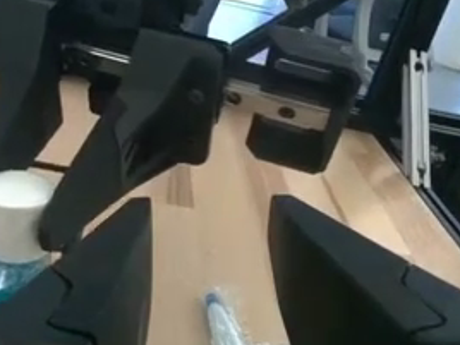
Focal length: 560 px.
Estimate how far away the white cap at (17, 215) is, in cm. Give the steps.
Real size: about 2.7 cm
Edge pixels: (17, 170), (17, 261)
Size in pixels = 261 - 170 = 91 px
Distance = focal length * real size / size in pixels = 560 * 2.7 / 91 = 16.6 cm
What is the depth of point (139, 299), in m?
0.083
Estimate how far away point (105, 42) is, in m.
0.215
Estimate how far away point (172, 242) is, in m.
0.384
